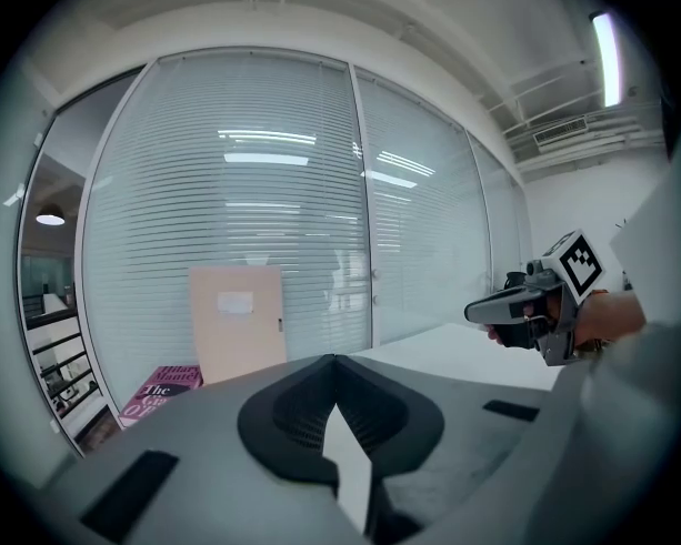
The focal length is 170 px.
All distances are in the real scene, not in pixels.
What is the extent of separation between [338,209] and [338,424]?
622 millimetres

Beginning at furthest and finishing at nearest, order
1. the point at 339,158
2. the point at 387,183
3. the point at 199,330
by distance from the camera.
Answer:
the point at 387,183, the point at 339,158, the point at 199,330

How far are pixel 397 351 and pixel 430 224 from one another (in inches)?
24.42

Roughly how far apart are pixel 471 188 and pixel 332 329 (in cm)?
133.7

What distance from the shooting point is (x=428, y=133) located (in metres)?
0.811

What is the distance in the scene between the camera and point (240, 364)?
1.239ft

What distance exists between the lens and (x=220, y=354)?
0.358 m

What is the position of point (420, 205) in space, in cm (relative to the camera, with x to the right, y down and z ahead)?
(39.2, -32.7, 75.0)

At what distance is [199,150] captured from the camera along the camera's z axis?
0.382 m

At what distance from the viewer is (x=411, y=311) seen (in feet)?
2.389

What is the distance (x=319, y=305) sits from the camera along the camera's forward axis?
55.7 cm

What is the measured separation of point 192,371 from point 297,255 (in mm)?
491

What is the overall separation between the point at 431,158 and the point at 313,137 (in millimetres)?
700

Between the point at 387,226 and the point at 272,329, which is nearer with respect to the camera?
the point at 272,329

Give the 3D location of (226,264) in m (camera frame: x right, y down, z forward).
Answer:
(-0.339, -0.024, 0.439)

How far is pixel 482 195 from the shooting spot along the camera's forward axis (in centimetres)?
104.2

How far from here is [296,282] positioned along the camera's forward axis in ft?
1.727

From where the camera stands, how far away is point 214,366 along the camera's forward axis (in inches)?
13.79

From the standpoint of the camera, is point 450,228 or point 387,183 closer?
point 387,183

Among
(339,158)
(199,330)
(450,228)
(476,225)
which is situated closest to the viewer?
(199,330)

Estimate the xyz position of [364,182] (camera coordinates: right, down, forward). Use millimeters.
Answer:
(98, -357, 616)

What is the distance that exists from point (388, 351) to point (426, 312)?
321mm

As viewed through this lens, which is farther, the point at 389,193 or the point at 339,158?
the point at 389,193
